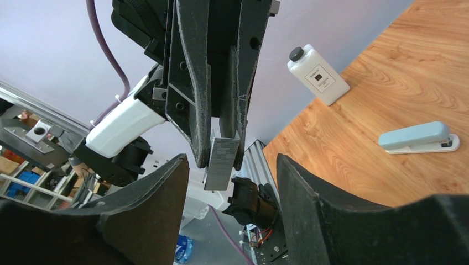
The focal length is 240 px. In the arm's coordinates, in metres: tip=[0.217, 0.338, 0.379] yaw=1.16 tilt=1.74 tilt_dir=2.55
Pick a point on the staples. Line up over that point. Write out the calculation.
Staples: at (221, 161)
Going straight down, the gripper lands at: (222, 159)
Error right in the picture ≈ 0.016 m
Error up in the picture ≈ -0.024 m
Picture right, in the arm's axes = (cos(yaw), sin(yaw)) = (cos(1.16), sin(1.16)) = (0.399, 0.917)
Picture up, in the arm's axes = (-sin(yaw), cos(yaw)) = (-0.917, 0.399)
Move = error right × picture right + error up × picture up = 0.016 × (0.399, 0.917) + (-0.024) × (-0.917, 0.399) = (0.028, 0.005) m
Goal = tip + move = (0.217, 0.338) + (0.028, 0.005) = (0.245, 0.343) m
Distance to move = √(0.028² + 0.005²) = 0.028 m
Lined up before moving (within 0.02 m)? 0.028 ≥ 0.02, so no
